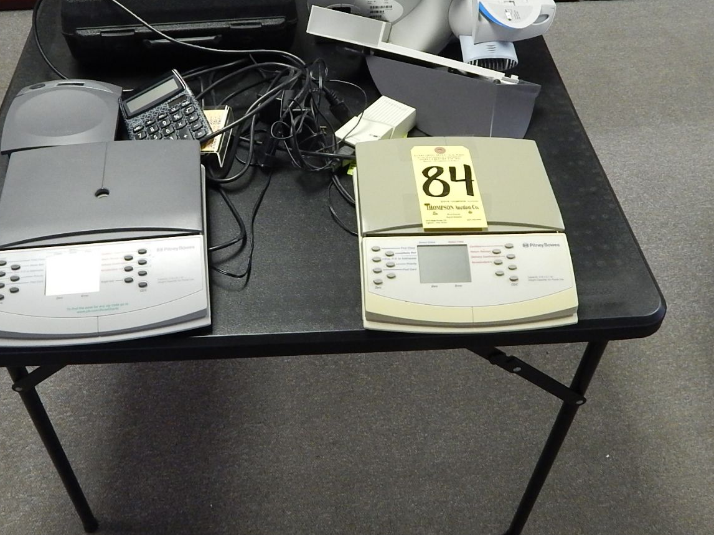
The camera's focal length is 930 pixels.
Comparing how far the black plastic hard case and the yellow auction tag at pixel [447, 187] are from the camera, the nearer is the yellow auction tag.
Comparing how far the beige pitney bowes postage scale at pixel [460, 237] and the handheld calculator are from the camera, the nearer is the beige pitney bowes postage scale.
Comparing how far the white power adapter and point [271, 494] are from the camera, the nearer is the white power adapter.
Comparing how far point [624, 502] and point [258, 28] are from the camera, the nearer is point [258, 28].
